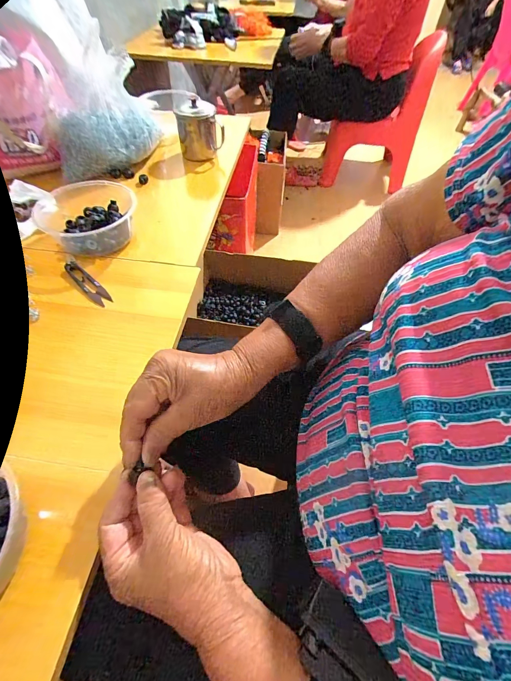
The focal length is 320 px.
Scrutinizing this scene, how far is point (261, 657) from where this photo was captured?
0.651 feet

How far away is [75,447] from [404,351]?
31.3 cm

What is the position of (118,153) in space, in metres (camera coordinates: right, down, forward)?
(-0.258, -0.350, 0.594)

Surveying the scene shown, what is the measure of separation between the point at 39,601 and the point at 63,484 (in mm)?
85

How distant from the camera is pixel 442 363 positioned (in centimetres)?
16.8

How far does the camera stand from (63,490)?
293 mm

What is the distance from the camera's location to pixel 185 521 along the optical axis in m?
0.28

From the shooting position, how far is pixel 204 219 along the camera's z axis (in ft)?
2.50

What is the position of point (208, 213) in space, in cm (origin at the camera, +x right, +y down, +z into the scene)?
(-11.2, -30.2, 75.3)

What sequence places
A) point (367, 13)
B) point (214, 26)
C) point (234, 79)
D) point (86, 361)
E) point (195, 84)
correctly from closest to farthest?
point (86, 361) → point (367, 13) → point (214, 26) → point (195, 84) → point (234, 79)

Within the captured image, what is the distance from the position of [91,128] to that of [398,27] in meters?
1.22

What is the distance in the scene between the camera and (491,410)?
0.468ft

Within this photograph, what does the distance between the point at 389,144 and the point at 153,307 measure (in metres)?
1.66

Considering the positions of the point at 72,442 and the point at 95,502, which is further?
the point at 72,442

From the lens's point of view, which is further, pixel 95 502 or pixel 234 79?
pixel 234 79

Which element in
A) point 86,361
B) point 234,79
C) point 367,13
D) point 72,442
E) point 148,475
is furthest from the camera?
point 234,79

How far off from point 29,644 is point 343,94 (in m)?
1.76

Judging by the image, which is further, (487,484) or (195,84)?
(195,84)

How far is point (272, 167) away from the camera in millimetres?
1156

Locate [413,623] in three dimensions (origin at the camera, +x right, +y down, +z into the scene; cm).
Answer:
(7.2, 13.0, 14.5)

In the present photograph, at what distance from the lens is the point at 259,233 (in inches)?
53.45

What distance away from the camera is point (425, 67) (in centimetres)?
128.4

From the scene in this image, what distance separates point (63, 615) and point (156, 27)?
64.12 inches
